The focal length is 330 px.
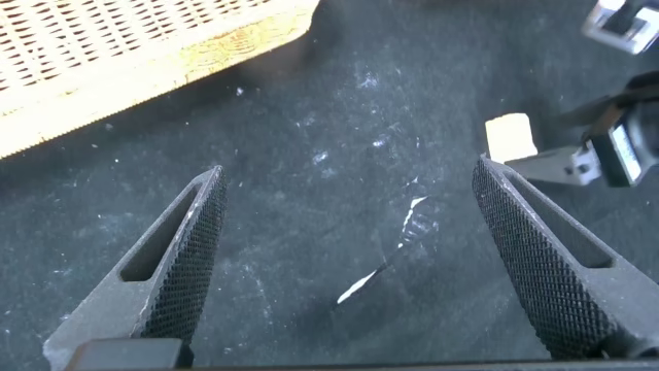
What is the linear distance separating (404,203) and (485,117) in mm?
143

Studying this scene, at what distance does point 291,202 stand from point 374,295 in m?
0.110

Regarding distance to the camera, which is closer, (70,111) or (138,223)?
(70,111)

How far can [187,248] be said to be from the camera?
0.284 ft

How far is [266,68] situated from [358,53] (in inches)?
3.55

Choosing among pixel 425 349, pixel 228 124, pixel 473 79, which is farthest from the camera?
pixel 473 79

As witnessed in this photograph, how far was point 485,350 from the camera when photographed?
0.329 metres

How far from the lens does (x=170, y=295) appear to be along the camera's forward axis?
0.077 m

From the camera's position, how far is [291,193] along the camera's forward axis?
279 millimetres

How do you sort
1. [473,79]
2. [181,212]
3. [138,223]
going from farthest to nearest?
[473,79] > [138,223] > [181,212]

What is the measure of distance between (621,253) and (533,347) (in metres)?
0.182

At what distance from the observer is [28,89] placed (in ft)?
0.581

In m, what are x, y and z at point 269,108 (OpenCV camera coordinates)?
(-0.045, -0.063, 0.280)

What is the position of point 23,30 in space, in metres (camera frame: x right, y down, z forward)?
(-0.209, -0.107, 0.231)

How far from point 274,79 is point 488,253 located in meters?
0.274

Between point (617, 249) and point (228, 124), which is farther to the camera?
point (617, 249)

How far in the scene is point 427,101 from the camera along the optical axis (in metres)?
0.337

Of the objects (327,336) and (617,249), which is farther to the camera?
(617,249)

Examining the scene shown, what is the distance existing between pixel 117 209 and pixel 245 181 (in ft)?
0.310

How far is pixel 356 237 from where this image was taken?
0.293m

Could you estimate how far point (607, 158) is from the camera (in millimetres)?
241

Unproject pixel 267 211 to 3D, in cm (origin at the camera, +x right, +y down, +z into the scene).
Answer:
(-4.5, 2.3, 27.2)

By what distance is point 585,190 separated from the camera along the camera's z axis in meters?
0.402
